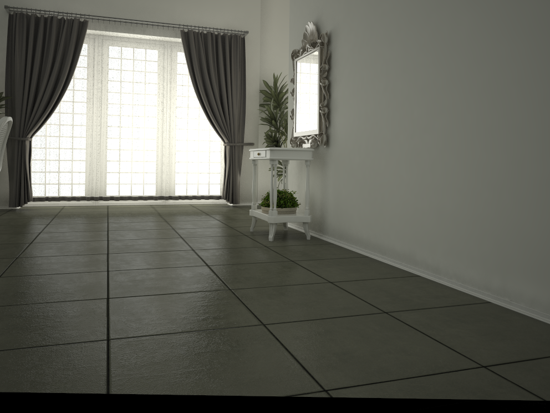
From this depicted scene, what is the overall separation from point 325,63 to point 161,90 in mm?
3500

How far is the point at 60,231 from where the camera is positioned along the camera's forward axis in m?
4.65

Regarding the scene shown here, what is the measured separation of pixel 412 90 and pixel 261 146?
16.5ft

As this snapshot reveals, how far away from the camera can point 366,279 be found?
2.92m

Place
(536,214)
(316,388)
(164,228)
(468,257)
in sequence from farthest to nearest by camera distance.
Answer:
(164,228), (468,257), (536,214), (316,388)

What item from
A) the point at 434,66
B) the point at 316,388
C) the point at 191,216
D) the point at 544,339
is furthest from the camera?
the point at 191,216

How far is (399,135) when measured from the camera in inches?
128

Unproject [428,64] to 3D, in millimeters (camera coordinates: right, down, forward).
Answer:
(937, -863, 2920)

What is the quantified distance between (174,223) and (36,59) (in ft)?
10.2

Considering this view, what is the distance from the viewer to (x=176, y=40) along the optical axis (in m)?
7.08

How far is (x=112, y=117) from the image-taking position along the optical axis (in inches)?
269

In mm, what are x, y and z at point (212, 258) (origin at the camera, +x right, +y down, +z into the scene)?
(-437, 361, 3454)

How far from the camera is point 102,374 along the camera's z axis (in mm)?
1603

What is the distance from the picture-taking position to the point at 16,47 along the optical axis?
20.4 ft

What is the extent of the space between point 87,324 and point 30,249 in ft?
6.39

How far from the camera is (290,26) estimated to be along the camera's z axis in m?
5.13

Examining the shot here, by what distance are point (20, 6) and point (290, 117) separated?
428cm

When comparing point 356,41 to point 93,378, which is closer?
point 93,378

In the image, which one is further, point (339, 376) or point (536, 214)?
point (536, 214)

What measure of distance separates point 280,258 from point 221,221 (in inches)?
85.2

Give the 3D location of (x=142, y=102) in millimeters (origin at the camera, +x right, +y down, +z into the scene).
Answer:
(-1924, -1502, 7018)

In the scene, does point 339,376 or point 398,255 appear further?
point 398,255

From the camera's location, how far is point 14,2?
20.9 ft
